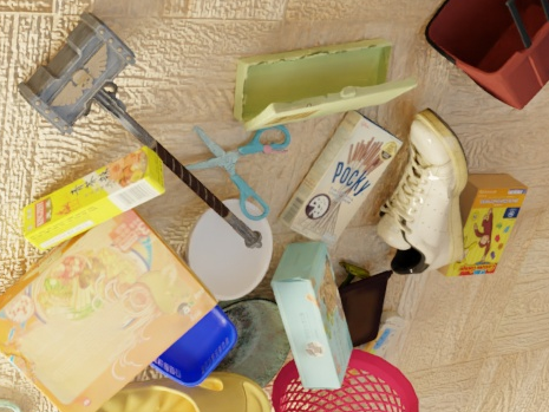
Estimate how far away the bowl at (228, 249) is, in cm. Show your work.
Edges: (228, 199), (228, 301)
Physical span ≈ 11.2 cm
Span in pixels = 301 - 199 = 102 px
Focal length ≈ 1080 px
Distance = focal length · physical span / span in pixels = 1080 · 11.2 / 102 = 118.6 cm
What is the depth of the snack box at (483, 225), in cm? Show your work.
Edges: (502, 173), (463, 276)
Physical span ≈ 14.2 cm
Span in pixels = √((502 - 463)² + (276 - 173)²) = 110 px
Distance = focal length · physical span / span in pixels = 1080 · 14.2 / 110 = 139.4 cm
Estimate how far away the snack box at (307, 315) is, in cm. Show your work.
Edges: (293, 242), (330, 390)
Physical span ≈ 18.1 cm
Span in pixels = √((330 - 293)² + (390 - 242)²) = 153 px
Distance = focal length · physical span / span in pixels = 1080 · 18.1 / 153 = 127.8 cm
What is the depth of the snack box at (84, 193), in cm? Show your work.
Edges: (22, 234), (162, 164)
Physical span ≈ 14.9 cm
Span in pixels = √((162 - 22)² + (234 - 164)²) = 157 px
Distance = focal length · physical span / span in pixels = 1080 · 14.9 / 157 = 102.5 cm
